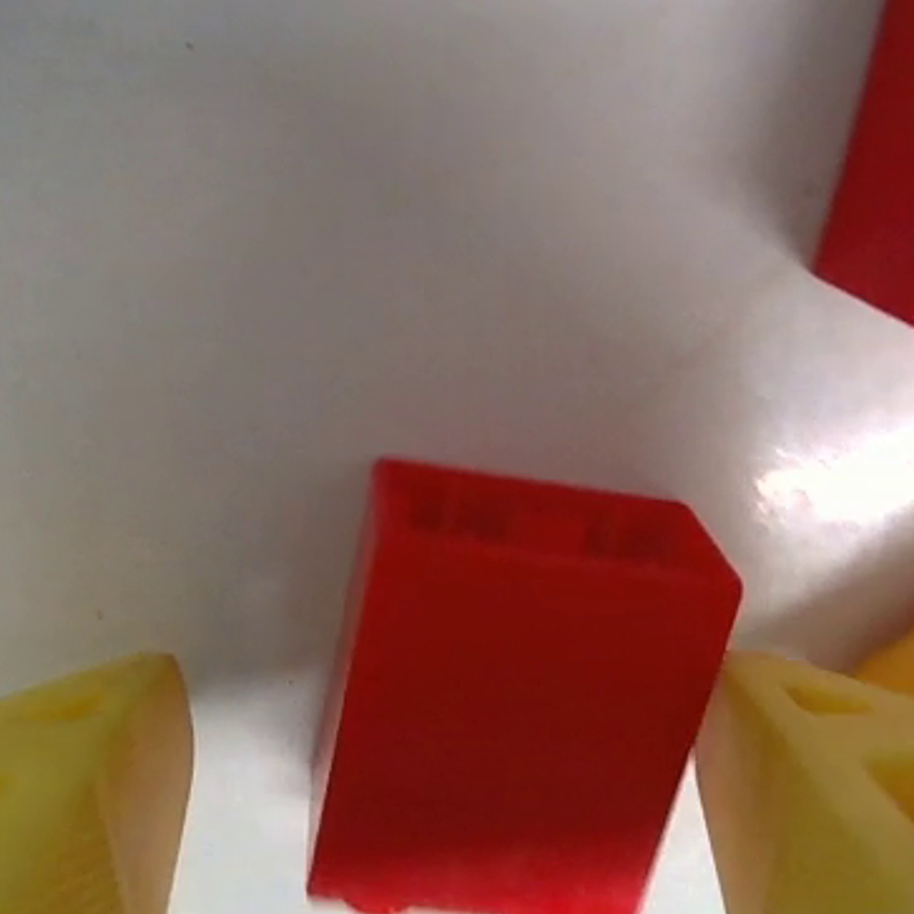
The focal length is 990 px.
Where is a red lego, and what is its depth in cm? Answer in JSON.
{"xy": [533, 646], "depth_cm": 8.2}
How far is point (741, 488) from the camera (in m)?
0.096
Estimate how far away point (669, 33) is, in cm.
8.4
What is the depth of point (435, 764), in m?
0.085
